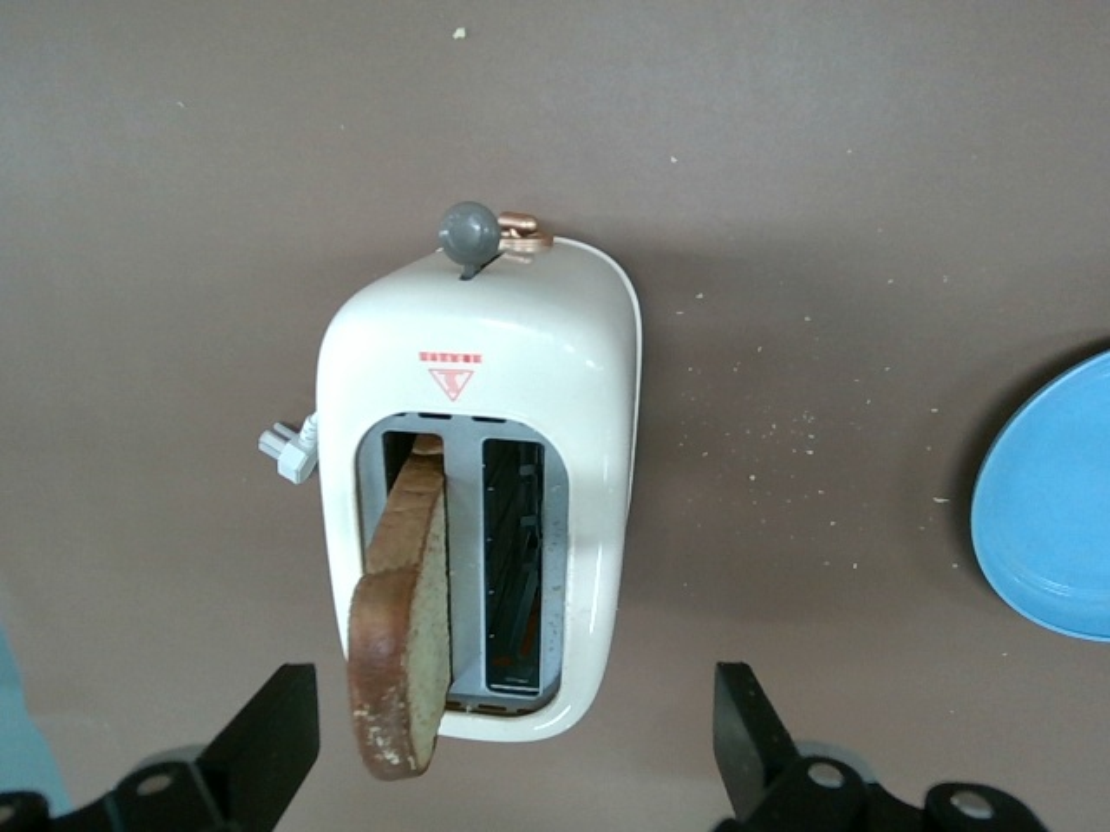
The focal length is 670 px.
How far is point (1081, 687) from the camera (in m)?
0.456
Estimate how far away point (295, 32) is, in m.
0.367
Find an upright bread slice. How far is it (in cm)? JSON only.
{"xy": [403, 642], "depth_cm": 22.2}
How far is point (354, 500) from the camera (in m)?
0.281
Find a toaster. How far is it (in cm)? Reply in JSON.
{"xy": [590, 416], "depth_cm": 25.6}
